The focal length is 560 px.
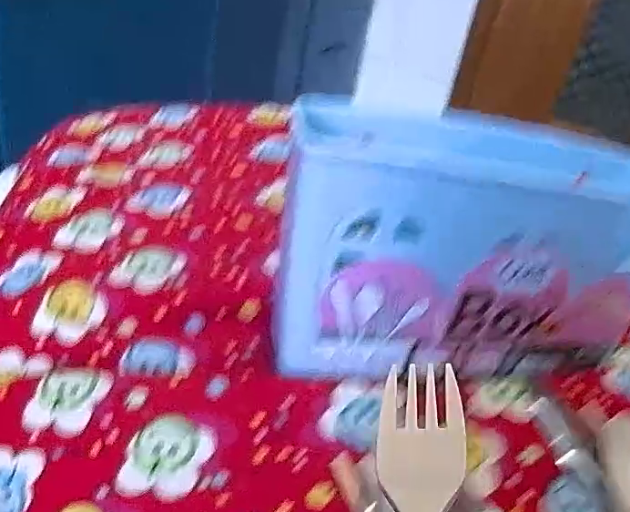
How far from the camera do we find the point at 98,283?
294mm

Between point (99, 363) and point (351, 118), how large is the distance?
16.3 centimetres

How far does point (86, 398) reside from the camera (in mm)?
230

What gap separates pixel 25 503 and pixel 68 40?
0.66 meters

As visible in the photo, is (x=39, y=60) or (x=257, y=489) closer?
(x=257, y=489)

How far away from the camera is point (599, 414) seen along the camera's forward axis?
0.25 m

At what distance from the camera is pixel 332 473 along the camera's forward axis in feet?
0.69

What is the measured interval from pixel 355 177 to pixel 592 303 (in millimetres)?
135

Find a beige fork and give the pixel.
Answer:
(421, 430)

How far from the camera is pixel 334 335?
241mm

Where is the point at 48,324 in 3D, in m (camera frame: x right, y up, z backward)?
(-0.138, -0.026, -0.267)

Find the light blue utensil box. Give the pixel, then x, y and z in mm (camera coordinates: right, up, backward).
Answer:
(456,247), at (56, 4, -221)

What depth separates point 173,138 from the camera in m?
0.45

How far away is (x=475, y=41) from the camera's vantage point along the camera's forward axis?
1.48 metres

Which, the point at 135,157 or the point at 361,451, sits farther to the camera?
the point at 135,157

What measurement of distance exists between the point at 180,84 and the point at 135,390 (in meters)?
0.82

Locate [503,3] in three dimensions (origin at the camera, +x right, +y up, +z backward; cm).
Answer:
(46.5, 72.8, -138.9)

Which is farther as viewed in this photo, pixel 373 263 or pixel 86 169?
pixel 86 169

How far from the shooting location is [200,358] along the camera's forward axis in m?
0.27
